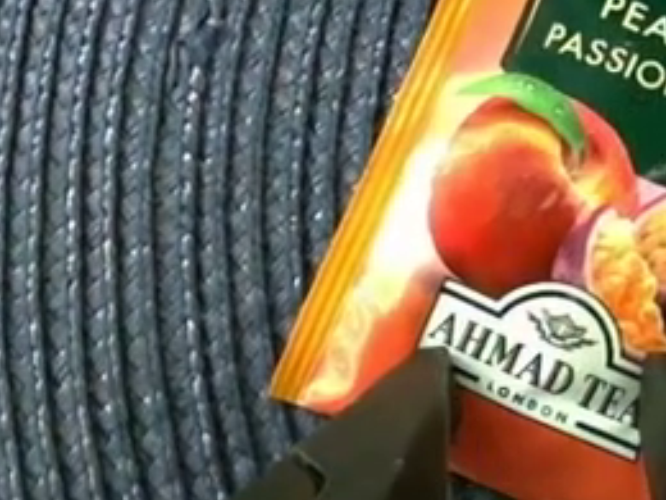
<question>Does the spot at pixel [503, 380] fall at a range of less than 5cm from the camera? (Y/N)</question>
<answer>N.</answer>
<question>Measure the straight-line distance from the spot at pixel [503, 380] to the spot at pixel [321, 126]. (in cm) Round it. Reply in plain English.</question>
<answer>Approximately 4cm.</answer>
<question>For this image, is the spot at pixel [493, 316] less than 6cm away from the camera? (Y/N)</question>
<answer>N.</answer>
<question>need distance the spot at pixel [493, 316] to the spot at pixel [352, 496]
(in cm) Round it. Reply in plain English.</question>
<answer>My estimate is 4cm.</answer>
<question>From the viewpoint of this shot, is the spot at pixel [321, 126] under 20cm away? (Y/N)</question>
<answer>Y.</answer>
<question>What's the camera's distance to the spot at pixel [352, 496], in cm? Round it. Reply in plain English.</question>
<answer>I'd estimate 7cm.</answer>
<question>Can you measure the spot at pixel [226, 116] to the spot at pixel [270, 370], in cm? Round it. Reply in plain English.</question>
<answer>It's about 4cm.</answer>
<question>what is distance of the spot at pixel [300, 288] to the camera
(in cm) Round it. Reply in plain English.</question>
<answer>12cm.</answer>
